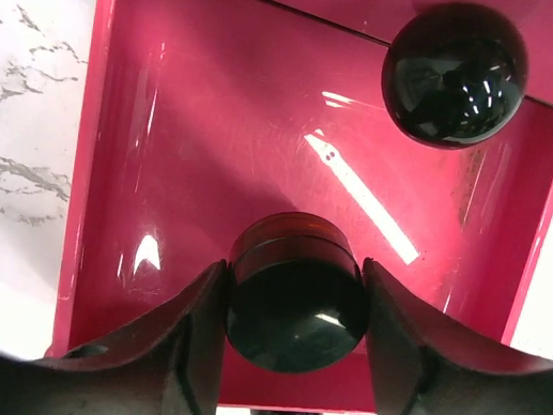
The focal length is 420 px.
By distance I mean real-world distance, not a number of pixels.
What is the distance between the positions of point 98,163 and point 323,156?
0.090 m

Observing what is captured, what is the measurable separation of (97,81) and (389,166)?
119mm

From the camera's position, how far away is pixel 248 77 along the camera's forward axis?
17.0 cm

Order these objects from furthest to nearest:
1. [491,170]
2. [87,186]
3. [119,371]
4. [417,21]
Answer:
[491,170] → [87,186] → [417,21] → [119,371]

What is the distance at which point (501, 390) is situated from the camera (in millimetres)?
45

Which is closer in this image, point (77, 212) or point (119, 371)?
point (119, 371)

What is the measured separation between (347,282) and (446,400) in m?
0.056

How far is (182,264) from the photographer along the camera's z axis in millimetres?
176

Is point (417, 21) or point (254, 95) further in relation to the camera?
point (254, 95)

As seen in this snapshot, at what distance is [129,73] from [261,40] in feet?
0.169

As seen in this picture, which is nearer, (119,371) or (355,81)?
(119,371)

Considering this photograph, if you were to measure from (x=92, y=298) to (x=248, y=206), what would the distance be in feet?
0.227

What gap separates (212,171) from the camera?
0.573ft

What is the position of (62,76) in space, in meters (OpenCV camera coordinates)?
(-0.080, -0.049, 0.164)

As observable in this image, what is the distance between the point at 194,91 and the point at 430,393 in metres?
0.139

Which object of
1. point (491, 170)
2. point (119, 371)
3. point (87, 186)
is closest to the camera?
point (119, 371)

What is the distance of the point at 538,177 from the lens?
0.163 metres

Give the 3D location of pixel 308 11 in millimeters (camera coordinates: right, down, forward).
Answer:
(8, -50, 108)

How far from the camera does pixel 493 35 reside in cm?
7.9

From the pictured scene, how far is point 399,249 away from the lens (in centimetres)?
19.1

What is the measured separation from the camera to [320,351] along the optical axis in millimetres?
117

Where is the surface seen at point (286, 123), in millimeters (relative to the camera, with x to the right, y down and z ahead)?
(4, -35, 178)

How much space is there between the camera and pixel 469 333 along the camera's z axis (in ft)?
0.278
